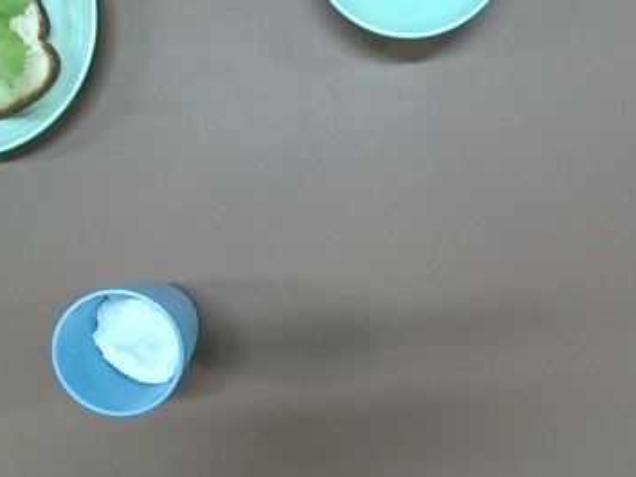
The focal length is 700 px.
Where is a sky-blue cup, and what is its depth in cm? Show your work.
Location: (109, 393)
Opposite edges: (51, 350), (193, 350)
Size in pixels = 193 − 51 = 142 px
Physical size ≈ 8.8 cm
Distance from the camera = focal length × physical size ÷ size in pixels = 700 × 8.8 ÷ 142 = 43.4 cm
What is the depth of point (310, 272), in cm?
52.6
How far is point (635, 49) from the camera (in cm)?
51.1
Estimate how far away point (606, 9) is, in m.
0.507
